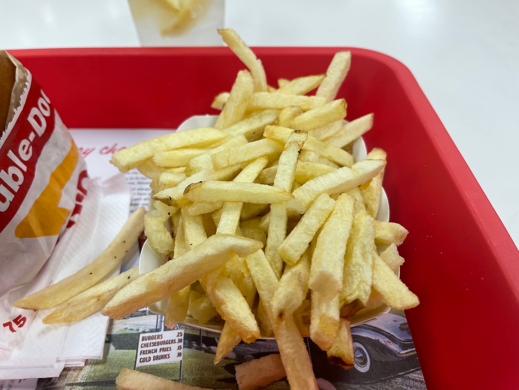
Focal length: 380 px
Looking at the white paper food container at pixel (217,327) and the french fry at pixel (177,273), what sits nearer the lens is the french fry.
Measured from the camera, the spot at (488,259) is 142 mm away.
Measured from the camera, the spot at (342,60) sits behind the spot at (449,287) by 37 mm.
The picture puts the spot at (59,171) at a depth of 192 mm.
